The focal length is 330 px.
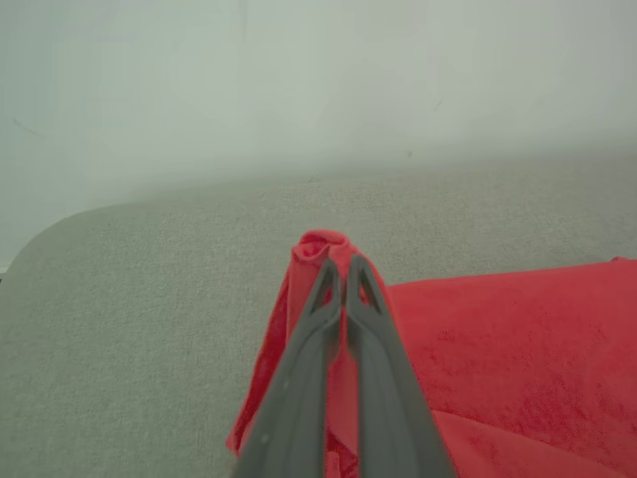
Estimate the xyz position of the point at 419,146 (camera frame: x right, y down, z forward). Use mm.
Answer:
(171, -156, 532)

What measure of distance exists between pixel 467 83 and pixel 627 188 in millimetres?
248

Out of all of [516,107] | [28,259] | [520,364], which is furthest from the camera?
[516,107]

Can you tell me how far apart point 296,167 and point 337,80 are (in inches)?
6.22

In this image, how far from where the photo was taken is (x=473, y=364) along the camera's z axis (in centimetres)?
22.1

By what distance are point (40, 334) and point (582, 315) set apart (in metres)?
0.44

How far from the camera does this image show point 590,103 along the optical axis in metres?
0.49

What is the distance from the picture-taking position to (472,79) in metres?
0.44

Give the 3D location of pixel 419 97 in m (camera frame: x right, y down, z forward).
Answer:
(0.148, -0.208, 0.460)

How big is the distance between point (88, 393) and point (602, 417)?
1.174ft

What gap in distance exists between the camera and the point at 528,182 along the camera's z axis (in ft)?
1.25

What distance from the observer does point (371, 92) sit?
1.461 feet

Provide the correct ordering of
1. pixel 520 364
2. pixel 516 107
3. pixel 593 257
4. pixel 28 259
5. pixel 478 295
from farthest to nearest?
pixel 516 107, pixel 28 259, pixel 593 257, pixel 478 295, pixel 520 364

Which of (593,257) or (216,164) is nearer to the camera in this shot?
(593,257)

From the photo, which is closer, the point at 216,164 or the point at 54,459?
the point at 54,459

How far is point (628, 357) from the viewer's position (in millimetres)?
201

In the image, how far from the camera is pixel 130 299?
299 mm

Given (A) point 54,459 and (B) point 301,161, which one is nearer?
(A) point 54,459

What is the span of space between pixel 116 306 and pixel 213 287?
8.7cm

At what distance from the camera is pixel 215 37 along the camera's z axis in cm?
37.3

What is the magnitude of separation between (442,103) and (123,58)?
42.7cm

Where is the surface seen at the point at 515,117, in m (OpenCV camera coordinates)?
(0.326, -0.201, 0.503)

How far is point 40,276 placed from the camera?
0.33 metres
